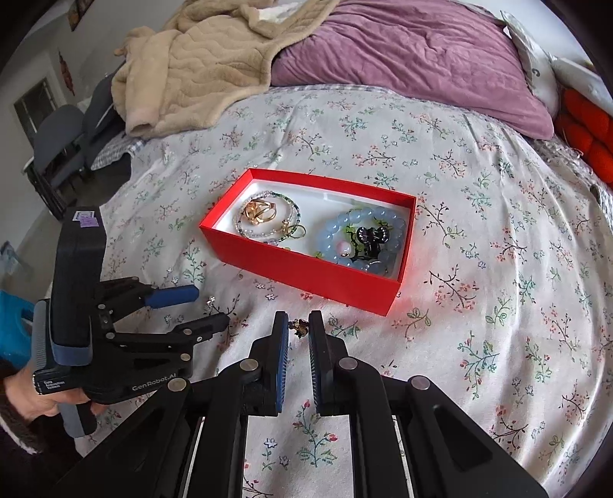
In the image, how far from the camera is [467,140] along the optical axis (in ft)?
0.888

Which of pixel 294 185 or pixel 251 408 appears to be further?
pixel 294 185

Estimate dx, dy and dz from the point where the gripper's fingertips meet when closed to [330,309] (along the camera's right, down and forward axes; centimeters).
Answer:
(2.5, 0.7, 7.0)

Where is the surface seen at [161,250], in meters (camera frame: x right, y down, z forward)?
(-0.179, -0.010, 0.268)

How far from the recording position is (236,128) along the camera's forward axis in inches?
15.76

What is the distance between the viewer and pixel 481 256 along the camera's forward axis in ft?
0.642

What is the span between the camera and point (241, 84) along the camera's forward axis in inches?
20.44

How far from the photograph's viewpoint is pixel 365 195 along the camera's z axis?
0.693 ft

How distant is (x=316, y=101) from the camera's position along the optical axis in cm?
38.2

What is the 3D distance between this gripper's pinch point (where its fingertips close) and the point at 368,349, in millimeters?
74

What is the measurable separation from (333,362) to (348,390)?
0.013 metres

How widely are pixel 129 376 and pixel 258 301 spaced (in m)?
0.131

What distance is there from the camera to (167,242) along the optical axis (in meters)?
0.273

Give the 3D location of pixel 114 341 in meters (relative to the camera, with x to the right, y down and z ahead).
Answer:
(-0.126, 0.057, 0.117)

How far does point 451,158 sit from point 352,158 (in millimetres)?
154

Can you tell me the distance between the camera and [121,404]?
0.500ft

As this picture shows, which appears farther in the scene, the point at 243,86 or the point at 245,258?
the point at 243,86

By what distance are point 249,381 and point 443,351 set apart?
0.158 meters

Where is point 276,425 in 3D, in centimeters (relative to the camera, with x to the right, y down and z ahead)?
(-1.8, 12.8, 14.8)

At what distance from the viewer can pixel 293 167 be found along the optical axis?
1.051ft

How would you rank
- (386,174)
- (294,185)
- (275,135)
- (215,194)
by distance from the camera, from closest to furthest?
(294,185) < (386,174) < (215,194) < (275,135)

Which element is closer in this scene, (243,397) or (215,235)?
(243,397)

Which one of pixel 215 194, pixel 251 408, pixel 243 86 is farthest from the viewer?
pixel 243 86

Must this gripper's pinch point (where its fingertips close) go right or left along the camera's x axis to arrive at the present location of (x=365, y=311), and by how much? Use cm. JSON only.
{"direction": "right", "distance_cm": 5.5}

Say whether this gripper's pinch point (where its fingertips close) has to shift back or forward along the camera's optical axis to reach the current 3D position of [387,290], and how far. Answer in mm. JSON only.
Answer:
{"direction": "forward", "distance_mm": 26}

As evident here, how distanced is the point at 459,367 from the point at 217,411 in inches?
7.13

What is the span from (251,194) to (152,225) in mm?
179
